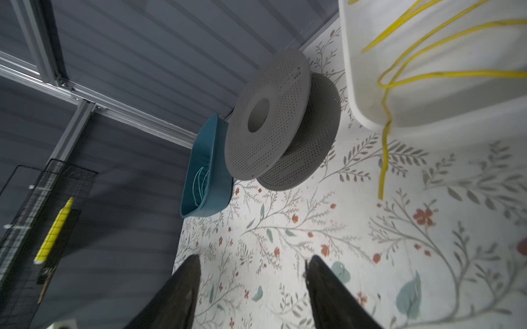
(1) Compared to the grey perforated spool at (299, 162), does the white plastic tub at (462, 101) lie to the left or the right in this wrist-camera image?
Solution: right
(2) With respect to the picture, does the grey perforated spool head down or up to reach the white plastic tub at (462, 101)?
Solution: up
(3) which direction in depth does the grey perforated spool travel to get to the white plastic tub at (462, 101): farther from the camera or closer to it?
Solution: closer
